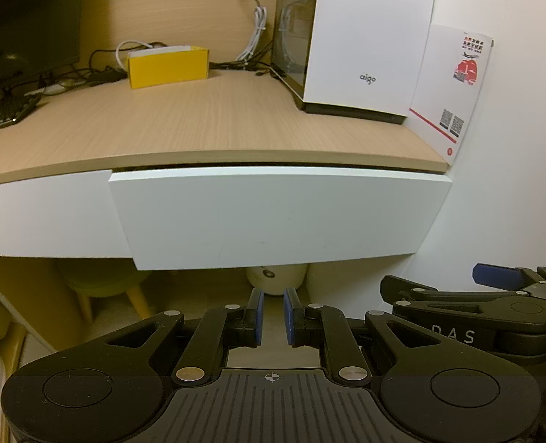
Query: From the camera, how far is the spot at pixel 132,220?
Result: 33 cm
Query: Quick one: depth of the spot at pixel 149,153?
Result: 28 cm
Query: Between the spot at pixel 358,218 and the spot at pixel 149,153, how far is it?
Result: 29 cm
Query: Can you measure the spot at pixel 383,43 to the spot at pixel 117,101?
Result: 49 cm
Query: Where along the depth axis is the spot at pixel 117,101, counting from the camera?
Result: 44 cm
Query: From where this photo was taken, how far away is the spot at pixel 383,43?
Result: 35 cm
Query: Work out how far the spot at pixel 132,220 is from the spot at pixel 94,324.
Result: 81 cm
